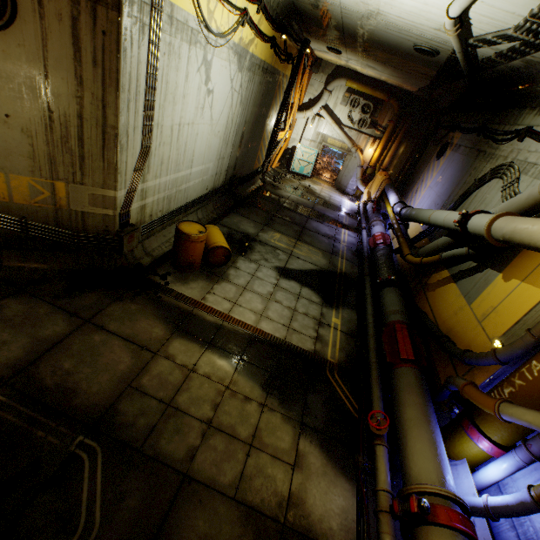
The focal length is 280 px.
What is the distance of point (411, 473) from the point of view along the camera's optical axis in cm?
444

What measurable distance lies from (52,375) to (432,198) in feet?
44.4

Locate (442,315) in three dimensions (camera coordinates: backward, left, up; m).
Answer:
(-7.66, -4.70, -1.24)

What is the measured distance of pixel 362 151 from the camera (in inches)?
777

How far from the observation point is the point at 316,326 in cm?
746

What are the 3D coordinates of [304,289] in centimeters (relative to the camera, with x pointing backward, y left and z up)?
(-869, -107, -60)

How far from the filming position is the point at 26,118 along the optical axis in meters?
4.52

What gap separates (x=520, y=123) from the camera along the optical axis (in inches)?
311

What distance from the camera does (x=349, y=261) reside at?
11.4 metres

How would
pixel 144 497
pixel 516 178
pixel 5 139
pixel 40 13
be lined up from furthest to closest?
1. pixel 516 178
2. pixel 5 139
3. pixel 40 13
4. pixel 144 497

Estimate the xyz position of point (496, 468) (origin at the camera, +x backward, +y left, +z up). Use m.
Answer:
(-4.57, -3.68, -3.21)

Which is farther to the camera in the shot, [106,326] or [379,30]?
[379,30]

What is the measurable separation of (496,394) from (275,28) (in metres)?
12.1

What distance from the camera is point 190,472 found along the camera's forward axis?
3.98 meters

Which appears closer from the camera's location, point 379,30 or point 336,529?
point 336,529

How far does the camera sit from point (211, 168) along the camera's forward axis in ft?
31.2

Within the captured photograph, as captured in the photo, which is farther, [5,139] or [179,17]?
[179,17]

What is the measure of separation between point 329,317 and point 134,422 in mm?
5365

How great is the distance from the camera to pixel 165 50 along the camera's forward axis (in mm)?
5267

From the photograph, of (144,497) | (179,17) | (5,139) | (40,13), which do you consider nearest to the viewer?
(144,497)

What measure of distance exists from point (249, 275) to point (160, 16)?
594 centimetres

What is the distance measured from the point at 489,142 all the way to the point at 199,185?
31.5 ft

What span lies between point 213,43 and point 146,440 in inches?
330
